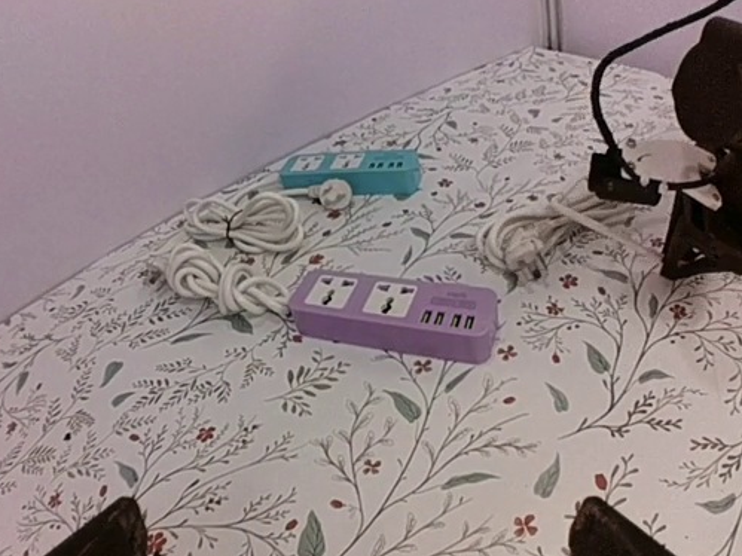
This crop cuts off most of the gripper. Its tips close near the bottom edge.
For this frame, decide whether the end effector is aligned with the purple power strip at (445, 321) to within 50 millimeters.
1. No
2. Yes
1
Along the gripper's pointing direction, would the purple power strip lie beyond a 120 millimeters advance?
1. No
2. Yes
2
